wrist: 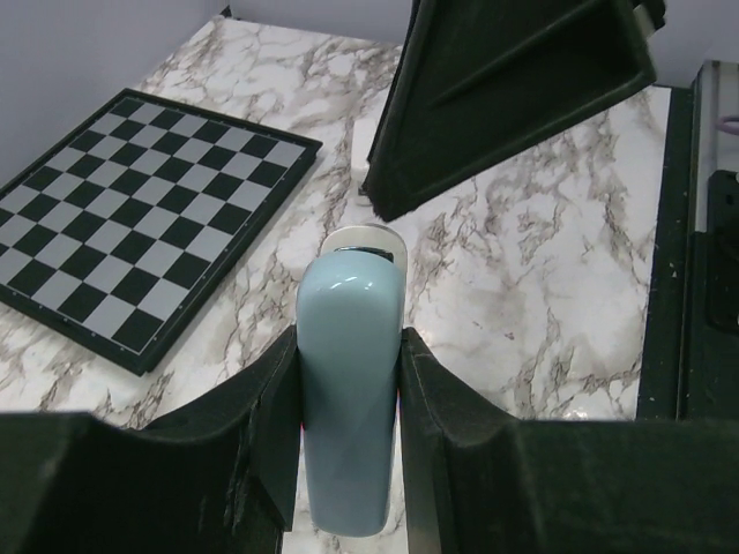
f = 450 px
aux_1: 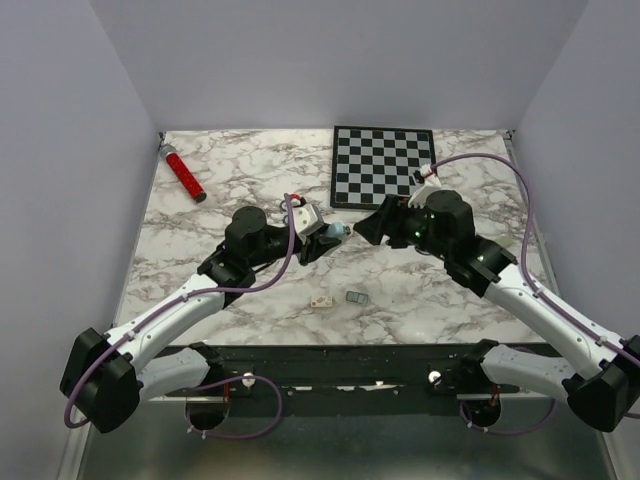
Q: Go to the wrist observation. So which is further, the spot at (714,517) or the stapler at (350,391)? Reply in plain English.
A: I think the stapler at (350,391).
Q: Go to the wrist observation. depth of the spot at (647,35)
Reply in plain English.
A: Somewhere near 4.9 in.
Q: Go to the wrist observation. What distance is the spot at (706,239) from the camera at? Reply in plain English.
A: 17.3 in, roughly.
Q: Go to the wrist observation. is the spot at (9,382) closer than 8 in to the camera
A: no
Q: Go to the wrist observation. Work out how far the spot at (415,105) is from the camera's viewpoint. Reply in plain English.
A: Roughly 4.9 in from the viewpoint.
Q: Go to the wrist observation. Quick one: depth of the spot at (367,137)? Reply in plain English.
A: Estimated at 20.7 in.
